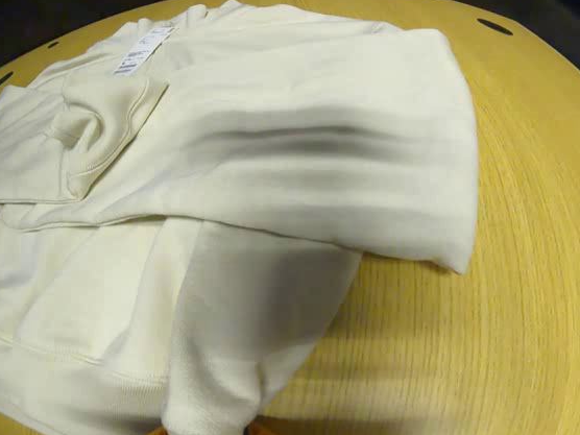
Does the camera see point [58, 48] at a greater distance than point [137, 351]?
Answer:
Yes.
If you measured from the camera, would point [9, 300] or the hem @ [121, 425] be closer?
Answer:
The hem @ [121, 425] is nearer the lens.
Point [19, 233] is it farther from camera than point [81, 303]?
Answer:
Yes.
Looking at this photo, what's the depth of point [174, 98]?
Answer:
Estimated at 9.2 in.
